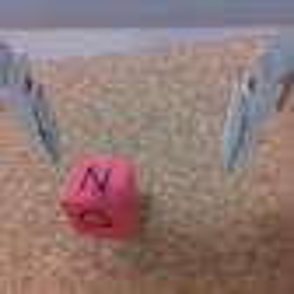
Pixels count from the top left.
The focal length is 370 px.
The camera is 19.2 cm above the tabletop.
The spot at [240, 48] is 0.0 cm above the tabletop.
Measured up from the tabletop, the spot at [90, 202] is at 3.2 cm.
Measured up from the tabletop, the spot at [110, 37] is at 1.5 cm.
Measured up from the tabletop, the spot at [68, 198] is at 3.3 cm.
